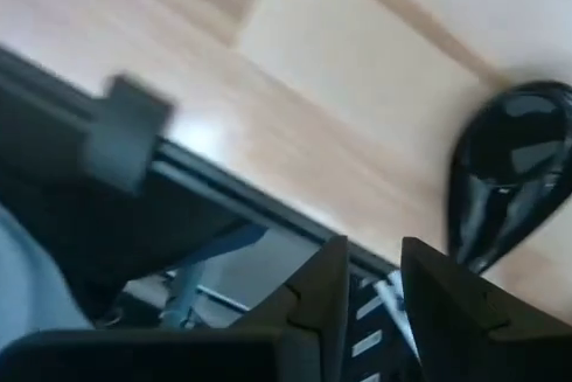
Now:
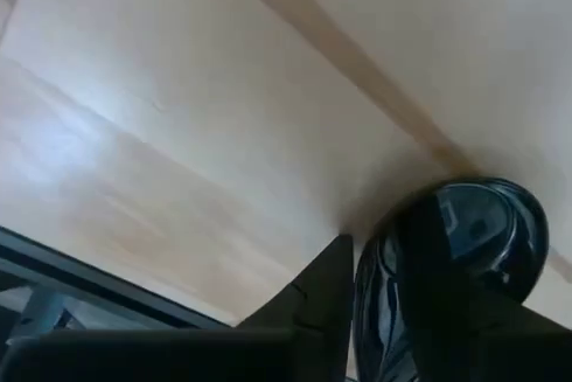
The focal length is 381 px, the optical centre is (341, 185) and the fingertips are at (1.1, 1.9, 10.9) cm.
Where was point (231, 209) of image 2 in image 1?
[356, 145]
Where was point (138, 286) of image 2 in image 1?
[294, 210]
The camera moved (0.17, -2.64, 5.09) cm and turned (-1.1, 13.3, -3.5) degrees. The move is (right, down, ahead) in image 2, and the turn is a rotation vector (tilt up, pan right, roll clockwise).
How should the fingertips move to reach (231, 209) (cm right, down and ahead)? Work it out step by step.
Match in image 1: (356, 145)
Lens distortion: small
Corrected for the turn = (356, 145) rotated by (1.1, -13.3, 3.5) degrees = (269, 135)
Shift in y = 135 − 209 = -74 px
Pixels from centre = 135 − 185 = -50 px
Depth = (focal length × move down − pixels from centre × move ahead) ÷ shift = (381 × (-2.64) − (-50) × 5.09) ÷ (-74) = (-1005.84 − (-254.5)) ÷ (-74) = -751.34 ÷ (-74) = 10.2 cm
Right of the camera = (x − centre x) × depth ÷ focal length = (231 − 341) × 10.2 ÷ 381 = -2.9 cm
Down from the camera = (y − centre y) × depth ÷ focal length = (209 − 185) × 10.2 ÷ 381 = 0.6 cm
Offset = (right, down, depth) − fingertips = (-2.9, 0.6, 10.2) − (1.1, 1.9, 10.9) = (-4.0, -1.3, -0.7) cm
Would the fingertips close on that exact spot? maybe
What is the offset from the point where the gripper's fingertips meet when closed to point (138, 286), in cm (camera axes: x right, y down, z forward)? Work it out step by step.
Match in image 1: (294, 210)
Lens distortion: small
Corrected for the turn = (294, 210) rotated by (1.1, -13.3, 3.5) degrees = (199, 198)
Shift in y = 198 − 286 = -88 px
Pixels from centre = 198 − 185 = 13 px
Depth = (focal length × move down − pixels from centre × move ahead) ÷ shift = (381 × (-2.64) − 13 × 5.09) ÷ (-88) = (-1005.84 − 66.17) ÷ (-88) = -1072.01 ÷ (-88) = 12.2 cm
Right of the camera = (x − centre x) × depth ÷ focal length = (138 − 341) × 12.2 ÷ 381 = -6.5 cm
Down from the camera = (y − centre y) × depth ÷ focal length = (286 − 185) × 12.2 ÷ 381 = 3.2 cm
Offset = (right, down, depth) − fingertips = (-6.5, 3.2, 12.2) − (1.1, 1.9, 10.9) = (-7.6, 1.3, 1.3) cm
Would the fingertips close on that exact spot? no
